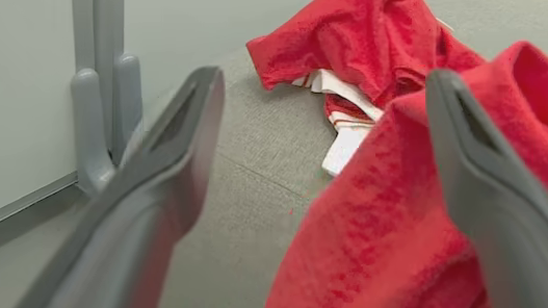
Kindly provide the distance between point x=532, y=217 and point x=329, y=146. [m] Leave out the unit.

0.344

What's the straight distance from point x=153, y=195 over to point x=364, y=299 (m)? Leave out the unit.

0.082

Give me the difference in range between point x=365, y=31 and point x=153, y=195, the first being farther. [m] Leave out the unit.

0.332

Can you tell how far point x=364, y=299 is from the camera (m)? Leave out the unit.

0.142

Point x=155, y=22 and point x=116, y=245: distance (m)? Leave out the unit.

0.735

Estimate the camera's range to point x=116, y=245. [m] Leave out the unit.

0.073

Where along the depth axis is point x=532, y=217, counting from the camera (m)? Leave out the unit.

0.072

